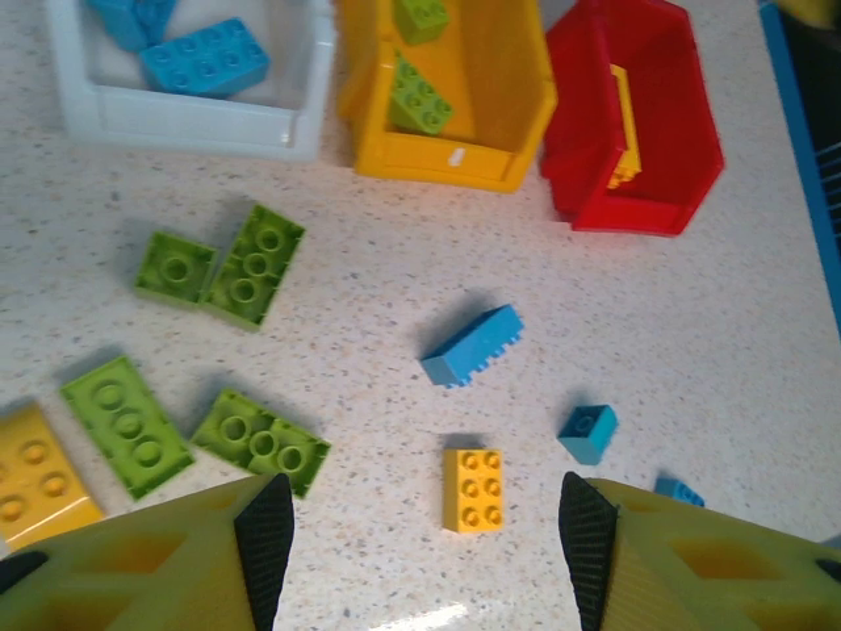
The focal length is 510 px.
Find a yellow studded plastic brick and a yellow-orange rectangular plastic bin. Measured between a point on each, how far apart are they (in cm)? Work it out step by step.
Yellow studded plastic brick: pixel (475, 502), depth: about 30.5 cm
Yellow-orange rectangular plastic bin: pixel (486, 66), depth: about 36.8 cm
Difference across the image: about 29.3 cm
Depth difference = 36.8 - 30.5 = 6.3 cm
Distance = sqrt(difference across the image^2 + depth difference^2) = sqrt(29.3^2 + 6.3^2) = 30.0 cm
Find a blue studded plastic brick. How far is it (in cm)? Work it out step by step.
Pixel: (217, 62)
Edges: (152, 85), (259, 47)
Size in pixels = sqrt((259 - 152)^2 + (85 - 47)^2) = 114 px
Real size: about 6.5 cm
Distance from the camera = focal length * real size / size in pixels = 510 * 6.5 / 114 = 29.1 cm
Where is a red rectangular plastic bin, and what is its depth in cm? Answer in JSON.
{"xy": [644, 36], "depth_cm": 42.4}
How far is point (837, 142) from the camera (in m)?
0.636
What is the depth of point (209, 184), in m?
0.291
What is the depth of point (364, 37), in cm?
29.9
